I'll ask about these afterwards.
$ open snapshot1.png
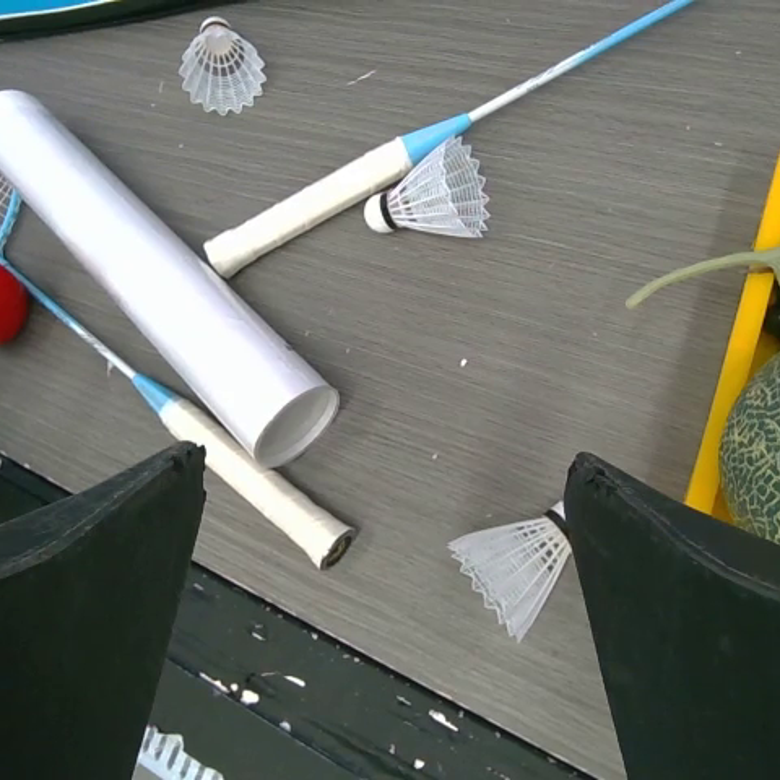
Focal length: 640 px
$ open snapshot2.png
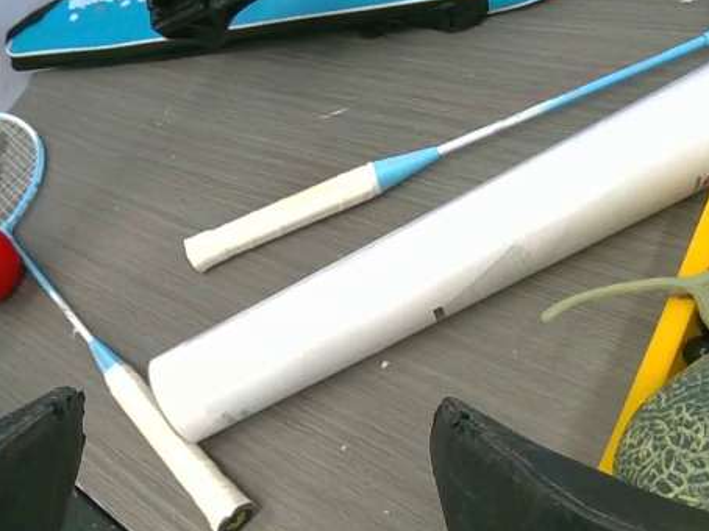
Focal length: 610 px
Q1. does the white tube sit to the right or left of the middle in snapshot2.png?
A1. right

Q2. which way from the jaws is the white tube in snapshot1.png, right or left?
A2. left

